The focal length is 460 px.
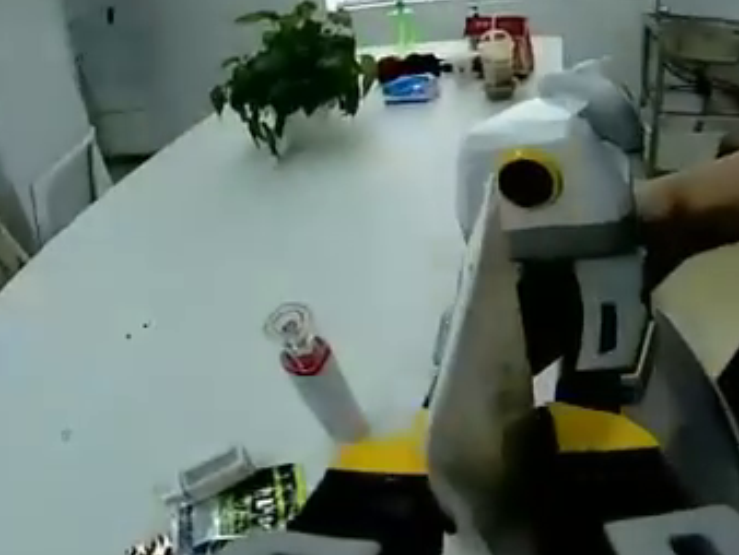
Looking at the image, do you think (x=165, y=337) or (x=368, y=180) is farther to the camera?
(x=368, y=180)

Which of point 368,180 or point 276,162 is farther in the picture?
point 276,162

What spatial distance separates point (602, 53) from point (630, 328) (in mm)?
2338

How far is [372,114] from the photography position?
3.909 feet

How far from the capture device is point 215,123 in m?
1.431

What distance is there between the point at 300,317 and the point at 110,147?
3.974 meters

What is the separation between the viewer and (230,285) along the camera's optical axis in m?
0.723

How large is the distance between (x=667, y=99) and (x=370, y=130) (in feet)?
5.115

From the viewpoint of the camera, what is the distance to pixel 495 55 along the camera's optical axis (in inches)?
39.97

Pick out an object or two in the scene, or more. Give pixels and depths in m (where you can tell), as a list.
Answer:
- small bottle [305,359]: 0.391 m
- tube [475,374]
- white table [114,333]: 0.687 m
- potted plant [285,75]: 0.908 m

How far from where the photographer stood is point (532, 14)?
1.903 m

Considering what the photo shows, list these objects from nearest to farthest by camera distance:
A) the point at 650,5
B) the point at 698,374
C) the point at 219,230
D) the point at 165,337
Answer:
the point at 698,374 → the point at 165,337 → the point at 219,230 → the point at 650,5

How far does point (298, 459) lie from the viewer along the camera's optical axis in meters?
0.463

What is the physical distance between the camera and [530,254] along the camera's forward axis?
0.653 ft

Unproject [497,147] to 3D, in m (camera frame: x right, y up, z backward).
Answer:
(0.052, 0.053, -0.178)

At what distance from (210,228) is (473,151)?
30.86 inches

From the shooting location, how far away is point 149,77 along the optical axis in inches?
114.61

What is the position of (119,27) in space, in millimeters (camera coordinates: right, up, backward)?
(-1986, 1689, -2710)
